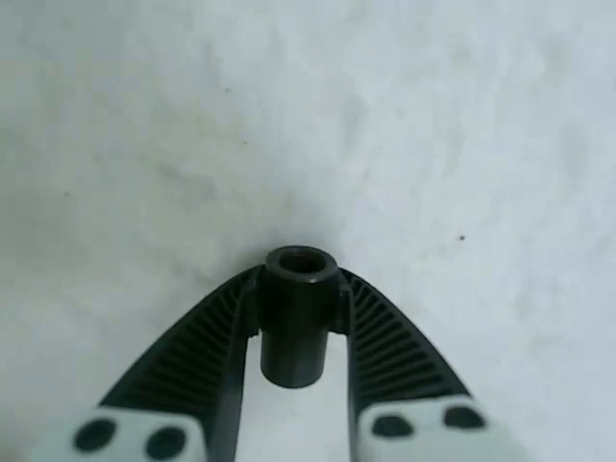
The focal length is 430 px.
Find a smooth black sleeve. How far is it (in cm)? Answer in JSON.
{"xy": [294, 336], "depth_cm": 11.9}
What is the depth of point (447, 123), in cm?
12.4
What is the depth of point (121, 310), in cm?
13.1
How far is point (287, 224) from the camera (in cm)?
12.8
